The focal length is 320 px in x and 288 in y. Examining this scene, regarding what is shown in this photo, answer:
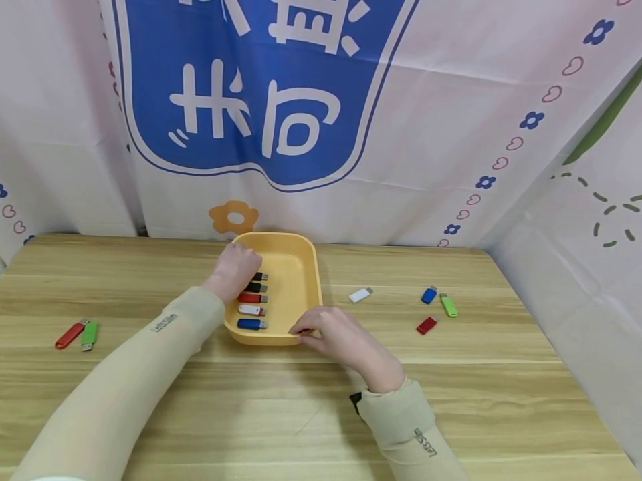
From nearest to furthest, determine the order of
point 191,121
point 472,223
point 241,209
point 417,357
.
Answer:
point 191,121
point 417,357
point 241,209
point 472,223

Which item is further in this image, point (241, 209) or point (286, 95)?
point (241, 209)

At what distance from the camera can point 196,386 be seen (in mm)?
451

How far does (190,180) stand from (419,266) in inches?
20.11

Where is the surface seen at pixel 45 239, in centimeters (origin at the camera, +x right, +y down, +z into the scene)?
(-56.0, -0.3, 60.4)

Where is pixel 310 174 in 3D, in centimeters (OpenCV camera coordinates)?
(-2.1, -13.7, 60.6)

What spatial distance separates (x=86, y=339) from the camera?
0.473m

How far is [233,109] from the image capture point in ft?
1.616

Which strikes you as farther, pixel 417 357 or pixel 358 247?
pixel 358 247

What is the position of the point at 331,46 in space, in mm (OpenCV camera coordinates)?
(14, -294, 442)

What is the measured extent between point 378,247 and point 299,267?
0.716 feet

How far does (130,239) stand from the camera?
638 mm

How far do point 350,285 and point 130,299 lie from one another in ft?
1.344

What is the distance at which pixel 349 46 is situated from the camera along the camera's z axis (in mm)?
441

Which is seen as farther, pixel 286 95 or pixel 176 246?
pixel 176 246

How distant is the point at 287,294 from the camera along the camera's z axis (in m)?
0.597

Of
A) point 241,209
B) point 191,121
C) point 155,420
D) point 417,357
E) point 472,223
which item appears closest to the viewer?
point 155,420

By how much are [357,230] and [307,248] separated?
0.489 feet

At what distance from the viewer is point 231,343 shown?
51.5cm

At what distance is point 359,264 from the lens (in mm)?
707

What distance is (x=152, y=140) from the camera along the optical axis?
48.4 centimetres

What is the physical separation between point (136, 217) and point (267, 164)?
31.7 centimetres

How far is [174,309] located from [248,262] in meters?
0.163
